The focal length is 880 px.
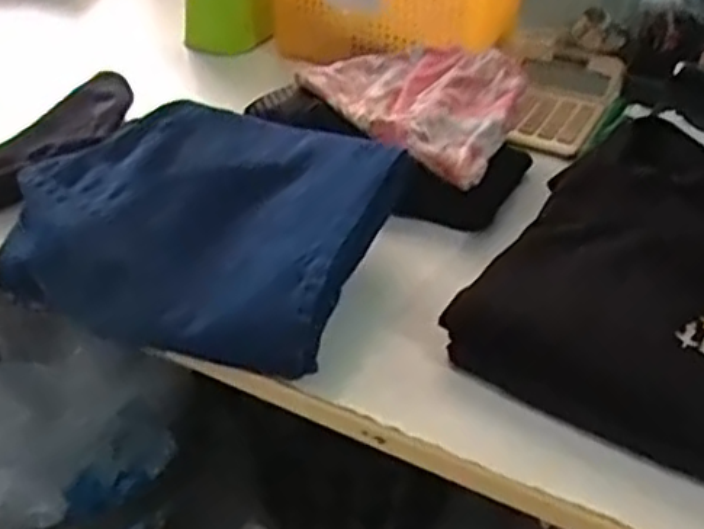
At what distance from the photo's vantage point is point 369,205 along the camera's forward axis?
0.595 m

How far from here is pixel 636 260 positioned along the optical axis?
630 mm

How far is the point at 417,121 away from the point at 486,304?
0.206m

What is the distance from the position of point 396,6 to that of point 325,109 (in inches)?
8.02

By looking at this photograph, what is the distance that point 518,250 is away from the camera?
629 millimetres

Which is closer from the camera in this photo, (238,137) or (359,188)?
(359,188)

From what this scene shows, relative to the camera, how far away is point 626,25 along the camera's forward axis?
98.6cm

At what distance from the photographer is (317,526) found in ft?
4.005

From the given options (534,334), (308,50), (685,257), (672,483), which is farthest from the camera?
(308,50)

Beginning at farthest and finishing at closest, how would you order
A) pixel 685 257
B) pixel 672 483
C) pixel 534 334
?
pixel 685 257, pixel 534 334, pixel 672 483

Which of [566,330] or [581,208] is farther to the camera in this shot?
[581,208]

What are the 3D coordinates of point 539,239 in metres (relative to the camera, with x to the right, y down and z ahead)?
(0.135, -0.018, 0.641)

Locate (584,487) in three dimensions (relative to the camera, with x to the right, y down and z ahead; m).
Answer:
(0.128, 0.123, 0.491)

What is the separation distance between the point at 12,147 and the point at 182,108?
16.3cm

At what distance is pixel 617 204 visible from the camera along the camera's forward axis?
645 millimetres

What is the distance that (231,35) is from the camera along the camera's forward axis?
971mm

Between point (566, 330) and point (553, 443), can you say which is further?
point (566, 330)

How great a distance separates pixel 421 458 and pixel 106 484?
55.9cm

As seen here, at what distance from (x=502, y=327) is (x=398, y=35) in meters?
0.432

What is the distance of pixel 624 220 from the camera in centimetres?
64.2

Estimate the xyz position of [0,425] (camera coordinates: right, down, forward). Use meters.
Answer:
(-0.387, 0.177, 0.967)

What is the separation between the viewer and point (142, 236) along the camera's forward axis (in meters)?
0.592

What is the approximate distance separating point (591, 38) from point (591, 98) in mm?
88
